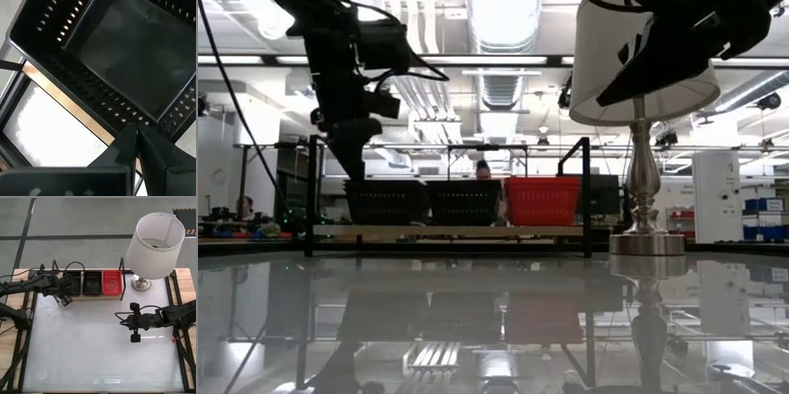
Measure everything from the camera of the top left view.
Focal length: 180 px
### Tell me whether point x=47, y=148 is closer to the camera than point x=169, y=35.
Nope.

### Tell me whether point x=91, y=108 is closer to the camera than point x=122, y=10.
Yep.

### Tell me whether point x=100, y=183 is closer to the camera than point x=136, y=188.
Yep.

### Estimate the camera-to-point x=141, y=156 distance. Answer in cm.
9 centimeters.

